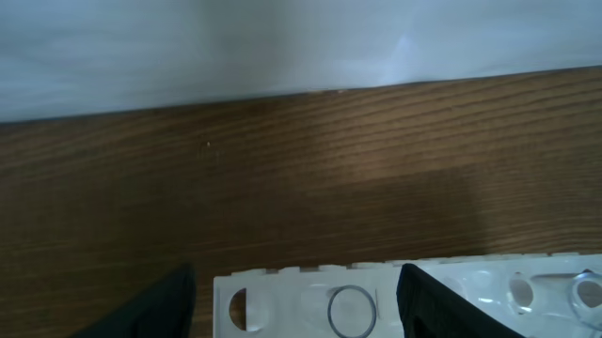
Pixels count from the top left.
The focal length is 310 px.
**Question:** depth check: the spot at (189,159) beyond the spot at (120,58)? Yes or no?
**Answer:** yes

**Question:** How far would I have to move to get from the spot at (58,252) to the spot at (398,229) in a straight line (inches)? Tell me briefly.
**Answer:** 9.8 inches

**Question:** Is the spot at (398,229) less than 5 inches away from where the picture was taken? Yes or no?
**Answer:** no

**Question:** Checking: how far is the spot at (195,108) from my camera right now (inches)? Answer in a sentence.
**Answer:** It's 9.9 inches away.

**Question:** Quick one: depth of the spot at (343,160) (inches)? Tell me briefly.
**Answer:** Looks like 9.4 inches.

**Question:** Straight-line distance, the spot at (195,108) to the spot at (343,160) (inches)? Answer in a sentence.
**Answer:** That's roughly 5.1 inches.

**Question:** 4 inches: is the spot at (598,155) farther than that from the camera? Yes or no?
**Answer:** yes

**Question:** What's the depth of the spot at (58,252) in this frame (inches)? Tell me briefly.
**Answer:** Looks like 8.7 inches.

